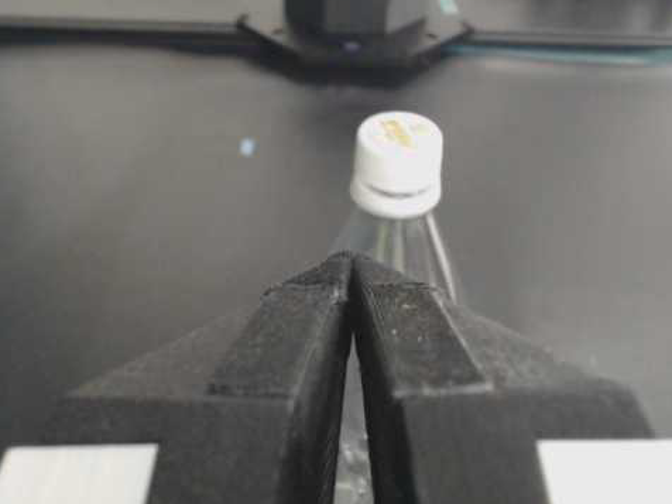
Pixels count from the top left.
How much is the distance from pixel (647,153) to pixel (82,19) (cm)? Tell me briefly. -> approx 42.2 centimetres
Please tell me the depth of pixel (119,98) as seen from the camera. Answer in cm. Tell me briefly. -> Approximately 61.1 centimetres.
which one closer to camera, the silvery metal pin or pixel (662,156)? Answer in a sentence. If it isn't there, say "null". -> null
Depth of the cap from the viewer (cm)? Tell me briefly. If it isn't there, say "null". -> About 27.5 centimetres.
